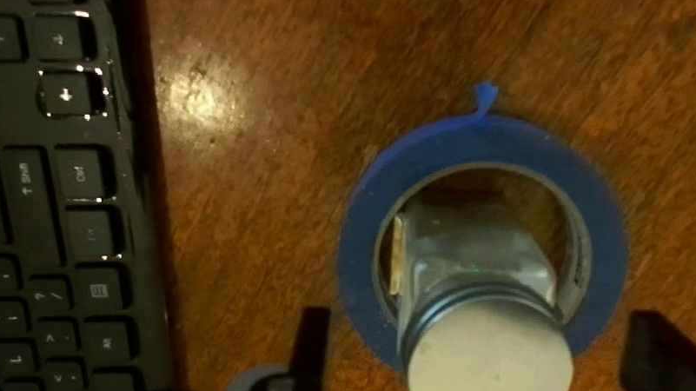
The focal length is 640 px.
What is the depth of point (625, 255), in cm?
23.3
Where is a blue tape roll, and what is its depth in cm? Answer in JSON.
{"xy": [478, 140], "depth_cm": 22.4}
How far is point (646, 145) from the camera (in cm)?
24.3
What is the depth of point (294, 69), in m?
0.239
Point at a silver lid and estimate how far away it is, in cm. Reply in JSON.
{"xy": [489, 360], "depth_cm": 16.2}
